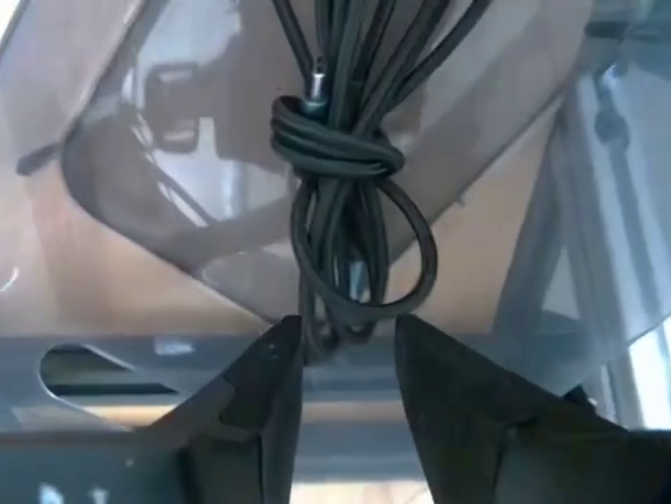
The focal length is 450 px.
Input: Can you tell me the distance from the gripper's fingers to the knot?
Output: 0.050 metres.
